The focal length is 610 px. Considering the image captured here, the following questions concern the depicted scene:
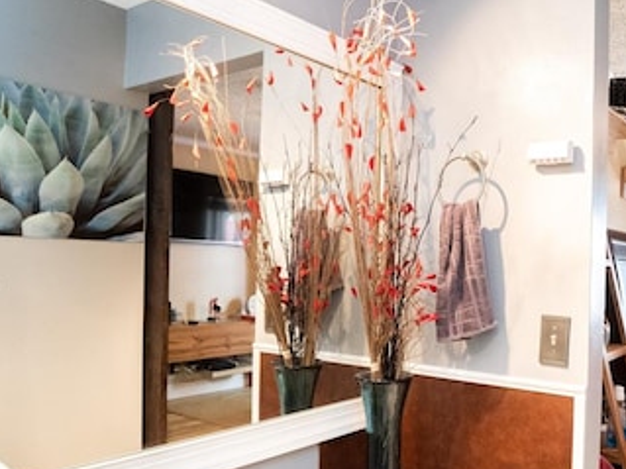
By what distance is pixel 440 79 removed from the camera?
187 cm

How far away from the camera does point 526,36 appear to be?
1.70 meters

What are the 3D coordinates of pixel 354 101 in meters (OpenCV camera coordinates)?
(0.12, -0.37, 1.78)

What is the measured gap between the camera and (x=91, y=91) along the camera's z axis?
131cm

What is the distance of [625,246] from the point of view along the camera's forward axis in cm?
335

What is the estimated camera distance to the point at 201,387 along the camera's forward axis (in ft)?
4.82

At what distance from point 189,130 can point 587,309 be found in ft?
3.55

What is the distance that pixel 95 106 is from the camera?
4.30 ft

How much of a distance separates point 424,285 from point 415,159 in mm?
447

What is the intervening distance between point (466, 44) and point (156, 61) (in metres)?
0.91

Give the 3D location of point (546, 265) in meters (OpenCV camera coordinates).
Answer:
(0.64, 0.09, 1.61)

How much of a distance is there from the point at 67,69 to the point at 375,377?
100 cm

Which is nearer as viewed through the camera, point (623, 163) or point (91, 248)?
point (91, 248)

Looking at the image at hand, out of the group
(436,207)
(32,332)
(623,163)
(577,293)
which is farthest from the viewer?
(623,163)

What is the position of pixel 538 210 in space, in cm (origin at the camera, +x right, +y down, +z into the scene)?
(62, -6, 164)

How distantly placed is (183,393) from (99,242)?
15.6 inches

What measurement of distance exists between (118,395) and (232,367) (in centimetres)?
32

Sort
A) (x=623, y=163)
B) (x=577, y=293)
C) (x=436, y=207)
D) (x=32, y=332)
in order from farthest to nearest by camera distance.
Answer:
(x=623, y=163) > (x=436, y=207) > (x=577, y=293) > (x=32, y=332)

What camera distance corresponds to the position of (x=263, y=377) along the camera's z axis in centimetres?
161

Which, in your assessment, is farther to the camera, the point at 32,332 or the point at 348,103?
the point at 348,103

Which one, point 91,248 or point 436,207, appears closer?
point 91,248

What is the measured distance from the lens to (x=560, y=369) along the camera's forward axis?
5.10 feet

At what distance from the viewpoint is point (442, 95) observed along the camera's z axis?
186 centimetres
